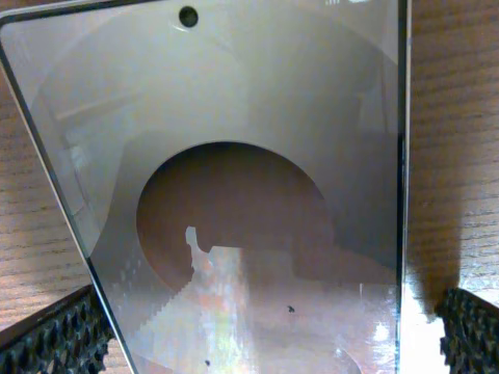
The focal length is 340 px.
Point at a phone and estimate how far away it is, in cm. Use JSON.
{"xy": [215, 108], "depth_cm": 6.7}
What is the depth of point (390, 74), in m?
0.064
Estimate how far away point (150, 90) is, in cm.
6.6
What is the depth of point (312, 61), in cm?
6.3
